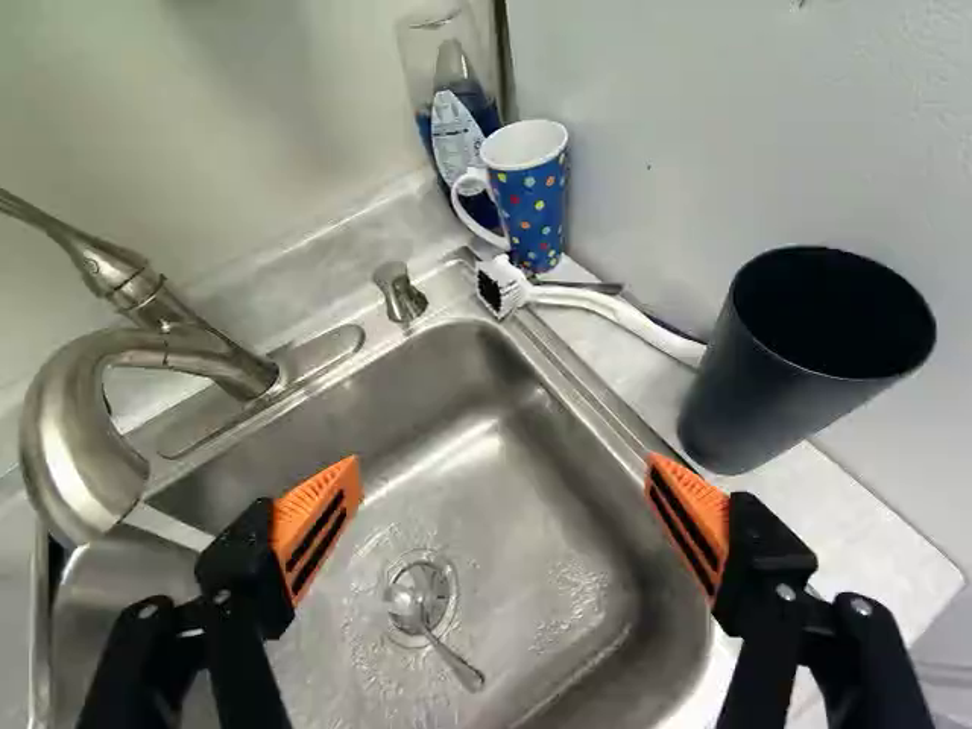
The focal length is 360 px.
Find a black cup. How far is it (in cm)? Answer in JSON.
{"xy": [822, 327], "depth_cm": 21.5}
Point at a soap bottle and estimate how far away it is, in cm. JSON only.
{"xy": [450, 69], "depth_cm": 33.8}
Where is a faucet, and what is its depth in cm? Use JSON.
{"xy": [85, 477], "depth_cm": 17.3}
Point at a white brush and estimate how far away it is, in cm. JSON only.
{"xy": [504, 287], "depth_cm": 38.9}
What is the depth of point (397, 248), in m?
0.486
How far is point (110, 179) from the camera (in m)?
0.316
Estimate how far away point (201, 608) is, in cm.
10.0
